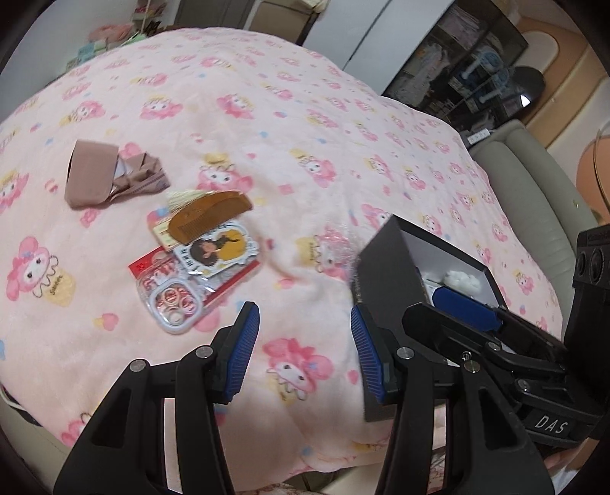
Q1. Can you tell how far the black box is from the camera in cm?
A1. Close to 28.8cm.

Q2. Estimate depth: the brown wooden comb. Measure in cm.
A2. Somewhere near 27.8cm.

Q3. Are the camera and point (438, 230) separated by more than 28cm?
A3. yes

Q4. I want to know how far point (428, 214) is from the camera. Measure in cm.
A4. Roughly 54.9cm from the viewpoint.

